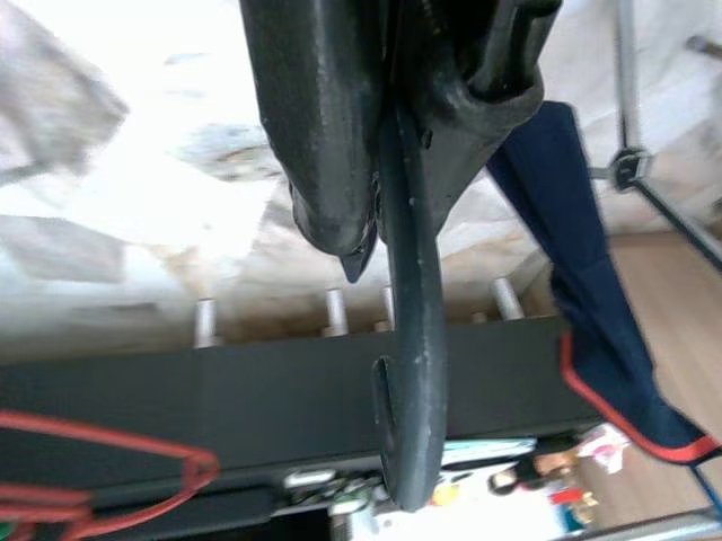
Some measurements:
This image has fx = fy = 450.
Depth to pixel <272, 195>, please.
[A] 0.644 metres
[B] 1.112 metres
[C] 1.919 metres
[B] 1.112 metres

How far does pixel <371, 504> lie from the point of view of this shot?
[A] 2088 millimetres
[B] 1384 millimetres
[B] 1384 millimetres

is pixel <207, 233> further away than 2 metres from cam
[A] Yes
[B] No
[B] No

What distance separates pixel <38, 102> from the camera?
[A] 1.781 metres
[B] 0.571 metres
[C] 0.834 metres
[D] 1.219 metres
[C] 0.834 metres

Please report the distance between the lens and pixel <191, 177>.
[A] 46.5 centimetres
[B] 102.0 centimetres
[B] 102.0 centimetres

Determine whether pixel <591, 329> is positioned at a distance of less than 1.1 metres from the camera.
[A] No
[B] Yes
[B] Yes

